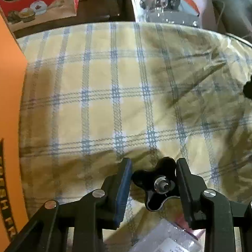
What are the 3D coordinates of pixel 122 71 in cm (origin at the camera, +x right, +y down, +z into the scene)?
(-0.4, -5.5, 15.7)

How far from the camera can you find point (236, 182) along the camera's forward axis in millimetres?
133

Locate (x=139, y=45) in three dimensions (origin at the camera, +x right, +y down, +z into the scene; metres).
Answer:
(0.013, -0.091, 0.167)

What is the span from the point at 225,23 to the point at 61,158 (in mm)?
653

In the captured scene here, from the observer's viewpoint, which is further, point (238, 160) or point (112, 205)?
point (238, 160)

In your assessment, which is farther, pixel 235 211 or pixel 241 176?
pixel 241 176

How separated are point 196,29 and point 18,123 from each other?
25.0 cm

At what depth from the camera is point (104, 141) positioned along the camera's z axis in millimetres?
138

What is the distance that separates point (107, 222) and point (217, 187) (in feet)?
0.39

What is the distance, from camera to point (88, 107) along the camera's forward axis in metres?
0.14

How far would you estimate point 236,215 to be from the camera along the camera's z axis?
0.05 metres

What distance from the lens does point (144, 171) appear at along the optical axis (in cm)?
11.9

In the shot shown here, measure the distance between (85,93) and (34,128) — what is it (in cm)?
6.1

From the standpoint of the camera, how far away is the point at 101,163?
13.3cm

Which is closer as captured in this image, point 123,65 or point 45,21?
point 123,65

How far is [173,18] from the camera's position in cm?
34.8

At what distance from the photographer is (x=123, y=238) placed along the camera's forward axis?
11.6 cm
